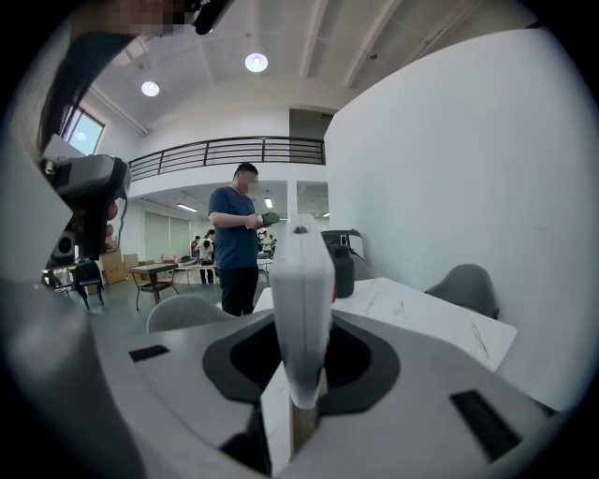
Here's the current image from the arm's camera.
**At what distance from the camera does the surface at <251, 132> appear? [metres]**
about 2.946 metres

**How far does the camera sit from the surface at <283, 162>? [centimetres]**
about 298.4 centimetres

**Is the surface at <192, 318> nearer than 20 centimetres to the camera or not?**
no

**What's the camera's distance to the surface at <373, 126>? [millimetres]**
about 1317 millimetres

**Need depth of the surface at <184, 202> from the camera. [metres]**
about 3.808 metres

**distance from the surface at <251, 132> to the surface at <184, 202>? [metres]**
about 3.077 metres

